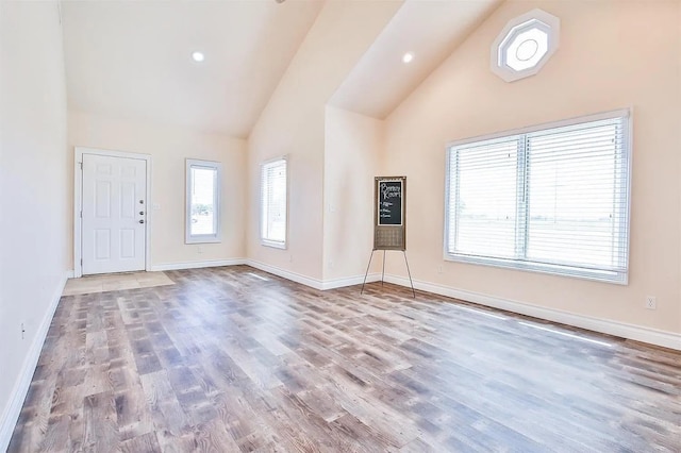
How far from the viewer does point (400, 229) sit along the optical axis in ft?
16.5

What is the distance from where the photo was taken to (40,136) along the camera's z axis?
2885 mm

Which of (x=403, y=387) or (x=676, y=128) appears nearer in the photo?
(x=403, y=387)

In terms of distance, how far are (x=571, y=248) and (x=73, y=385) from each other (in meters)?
4.51

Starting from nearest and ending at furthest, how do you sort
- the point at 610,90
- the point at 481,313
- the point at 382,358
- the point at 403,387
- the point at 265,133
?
the point at 403,387
the point at 382,358
the point at 610,90
the point at 481,313
the point at 265,133

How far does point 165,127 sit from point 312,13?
3565 millimetres

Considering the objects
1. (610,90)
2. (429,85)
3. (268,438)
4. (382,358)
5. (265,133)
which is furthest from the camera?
(265,133)

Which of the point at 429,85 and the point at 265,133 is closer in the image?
the point at 429,85

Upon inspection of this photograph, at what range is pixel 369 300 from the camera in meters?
4.57

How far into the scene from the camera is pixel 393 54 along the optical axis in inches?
175

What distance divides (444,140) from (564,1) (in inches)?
75.0

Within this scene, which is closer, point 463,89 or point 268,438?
point 268,438

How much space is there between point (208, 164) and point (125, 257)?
234 cm

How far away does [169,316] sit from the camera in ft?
12.3

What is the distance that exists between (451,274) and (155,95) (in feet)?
18.2

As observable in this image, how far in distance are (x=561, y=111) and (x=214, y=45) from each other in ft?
15.3

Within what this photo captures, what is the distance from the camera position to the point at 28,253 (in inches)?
93.8

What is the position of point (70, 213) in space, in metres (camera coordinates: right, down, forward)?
(-4.45, -0.22, 5.66)

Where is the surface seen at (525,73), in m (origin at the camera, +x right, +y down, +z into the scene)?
(2.12, -1.76, 3.95)

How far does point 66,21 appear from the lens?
4410mm

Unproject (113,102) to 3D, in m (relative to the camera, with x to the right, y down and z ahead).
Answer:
(-3.80, -2.07, 5.74)

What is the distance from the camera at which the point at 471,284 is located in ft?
14.9

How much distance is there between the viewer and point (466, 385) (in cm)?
234
